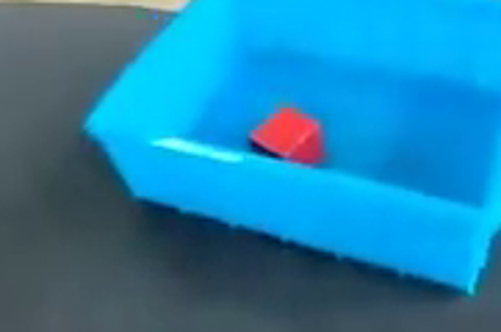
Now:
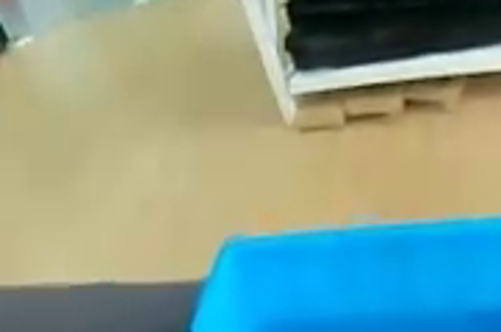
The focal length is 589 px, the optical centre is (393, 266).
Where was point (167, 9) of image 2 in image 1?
out of view
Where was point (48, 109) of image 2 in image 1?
out of view
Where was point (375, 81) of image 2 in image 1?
out of view
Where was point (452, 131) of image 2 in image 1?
out of view
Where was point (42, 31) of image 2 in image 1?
out of view
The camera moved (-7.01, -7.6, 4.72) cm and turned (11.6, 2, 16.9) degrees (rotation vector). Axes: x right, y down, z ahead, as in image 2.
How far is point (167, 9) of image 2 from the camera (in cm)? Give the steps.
Same point in image 1: out of view, so can't triangulate
Estimated depth: about 292.5 cm
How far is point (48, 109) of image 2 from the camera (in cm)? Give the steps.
Same point in image 1: out of view, so can't triangulate
Estimated depth: about 243.3 cm
